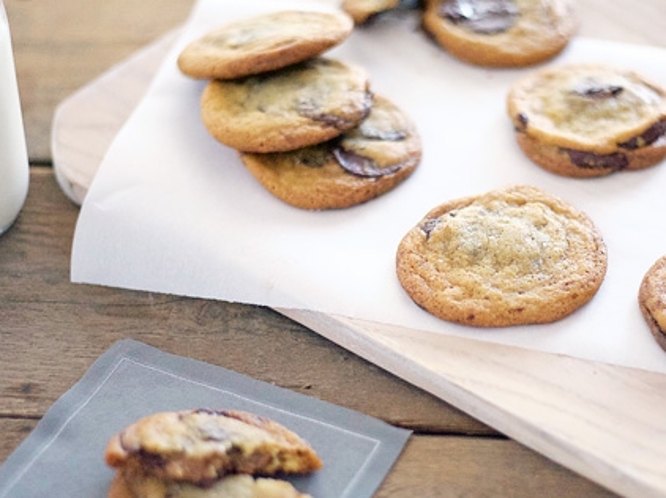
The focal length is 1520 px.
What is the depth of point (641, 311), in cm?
61.2
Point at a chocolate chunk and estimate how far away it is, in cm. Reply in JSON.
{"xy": [480, 10], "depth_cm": 77.1}
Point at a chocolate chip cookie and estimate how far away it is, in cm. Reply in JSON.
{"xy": [210, 492], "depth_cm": 54.1}
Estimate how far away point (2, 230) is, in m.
0.690
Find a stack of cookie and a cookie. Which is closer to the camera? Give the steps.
Stack of cookie: at (302, 109), depth ≈ 66.8 cm
Cookie: at (209, 446), depth ≈ 54.7 cm
Depths: 54.7 < 66.8
Closer: cookie
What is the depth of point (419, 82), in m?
0.743
